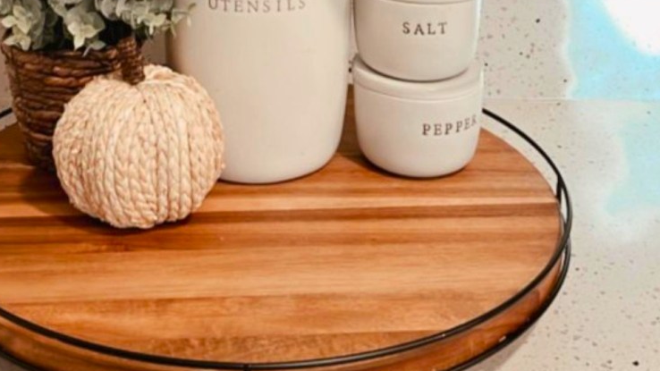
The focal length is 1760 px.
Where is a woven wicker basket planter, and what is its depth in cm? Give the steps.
Location: (50, 90)
Endpoints: (26, 152), (75, 52)
Apparent size = sqrt((75 - 26)**2 + (152 - 52)**2) = 111 px
Real size ~ 8.1 cm
Depth = focal length * real size / apparent size = 1760 * 8.1 / 111 = 128.4 cm
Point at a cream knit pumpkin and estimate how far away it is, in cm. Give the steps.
Location: (139, 149)
Endpoints: (57, 171), (220, 126)
Apparent size = sqrt((220 - 57)**2 + (171 - 126)**2) = 169 px
Real size ~ 11.7 cm
Depth = focal length * real size / apparent size = 1760 * 11.7 / 169 = 121.8 cm
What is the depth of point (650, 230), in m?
1.331
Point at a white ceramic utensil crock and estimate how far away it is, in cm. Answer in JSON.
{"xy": [267, 47], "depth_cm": 125.7}
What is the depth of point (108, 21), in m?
1.282
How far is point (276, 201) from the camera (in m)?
1.284
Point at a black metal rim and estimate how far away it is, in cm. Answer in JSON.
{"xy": [249, 368], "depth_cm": 108.6}
